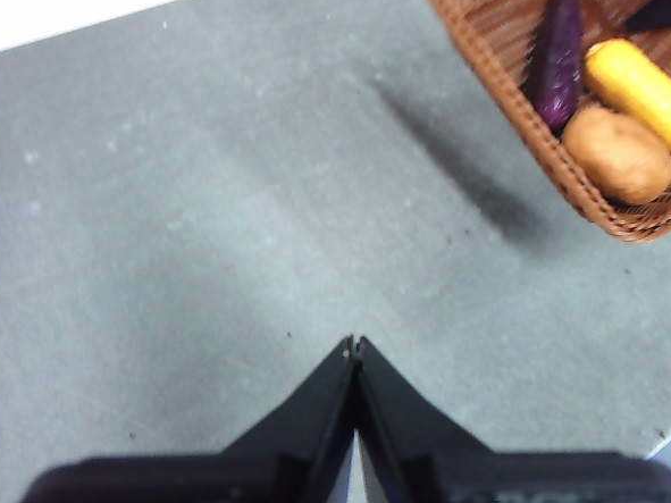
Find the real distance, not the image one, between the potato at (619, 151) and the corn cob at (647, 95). About 5 centimeters.
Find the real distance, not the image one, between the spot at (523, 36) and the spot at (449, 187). About 18 centimeters.
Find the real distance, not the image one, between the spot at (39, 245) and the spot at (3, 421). About 17 centimeters.
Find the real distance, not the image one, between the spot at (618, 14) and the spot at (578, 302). About 26 centimeters.
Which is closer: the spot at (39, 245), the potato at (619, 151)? the potato at (619, 151)
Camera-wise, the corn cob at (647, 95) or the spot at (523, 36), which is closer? The corn cob at (647, 95), it seems.
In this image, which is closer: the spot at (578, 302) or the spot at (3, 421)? The spot at (3, 421).
